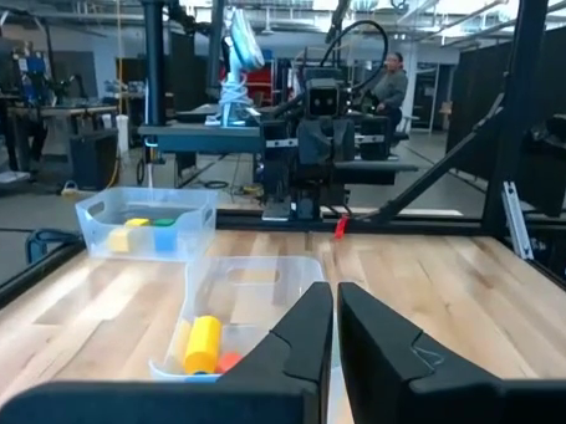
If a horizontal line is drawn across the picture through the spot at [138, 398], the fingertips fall above it.
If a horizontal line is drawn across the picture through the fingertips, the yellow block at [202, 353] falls below it.
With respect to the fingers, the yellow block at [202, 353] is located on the left.
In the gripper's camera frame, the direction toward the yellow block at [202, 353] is down.
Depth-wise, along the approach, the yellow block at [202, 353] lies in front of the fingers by 19.7 centimeters.
